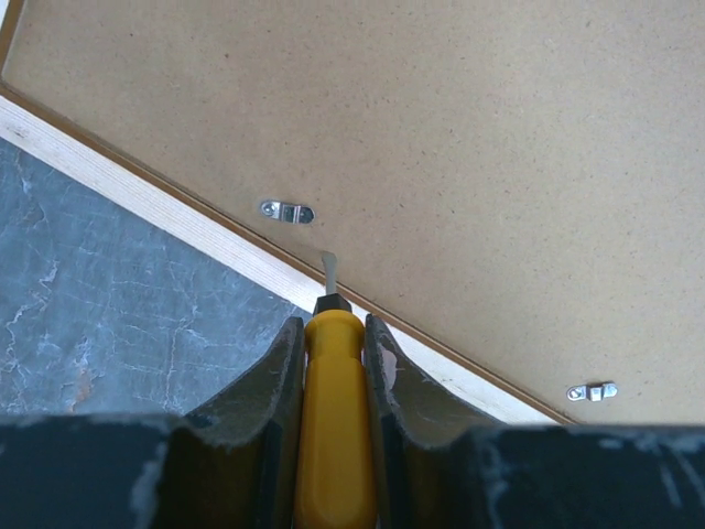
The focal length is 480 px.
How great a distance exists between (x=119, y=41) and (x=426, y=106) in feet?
0.382

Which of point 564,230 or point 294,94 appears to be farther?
point 564,230

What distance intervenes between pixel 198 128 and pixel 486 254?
13.0 centimetres

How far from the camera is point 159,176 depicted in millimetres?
193

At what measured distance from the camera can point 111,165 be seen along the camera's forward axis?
0.597 feet

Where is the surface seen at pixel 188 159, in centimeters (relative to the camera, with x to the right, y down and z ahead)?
(-6.6, -4.2, 19.0)

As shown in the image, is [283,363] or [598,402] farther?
[598,402]

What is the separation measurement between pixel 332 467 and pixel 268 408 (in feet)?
0.060

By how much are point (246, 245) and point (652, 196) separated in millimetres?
168

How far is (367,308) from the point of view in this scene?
216mm

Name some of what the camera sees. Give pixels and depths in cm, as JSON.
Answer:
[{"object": "yellow-handled screwdriver", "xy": [336, 419], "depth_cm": 9.7}, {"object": "small metal clip", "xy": [286, 211], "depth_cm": 19.9}]

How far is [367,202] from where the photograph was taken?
0.198 m

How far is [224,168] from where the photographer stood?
192 millimetres

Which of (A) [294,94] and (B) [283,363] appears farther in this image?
(A) [294,94]

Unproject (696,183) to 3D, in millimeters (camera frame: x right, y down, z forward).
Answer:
(139, -33, 194)

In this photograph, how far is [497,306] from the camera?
0.218 metres

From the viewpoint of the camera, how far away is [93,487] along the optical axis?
0.031m

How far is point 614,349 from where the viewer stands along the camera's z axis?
0.227 metres
